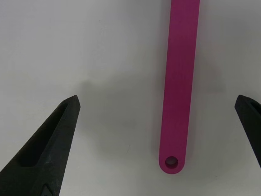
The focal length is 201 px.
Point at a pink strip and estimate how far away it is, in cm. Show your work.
Position in the image: (178, 84)
Endpoints: (164, 85), (192, 87)
Apparent size = sqrt((192 - 164)^2 + (87 - 85)^2) = 28 px
Actual size: about 1.8 cm
Depth = focal length * actual size / apparent size = 201 * 1.8 / 28 = 12.9 cm
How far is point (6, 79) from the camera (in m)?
0.156
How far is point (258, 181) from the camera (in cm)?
14.6
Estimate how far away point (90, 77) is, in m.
0.150
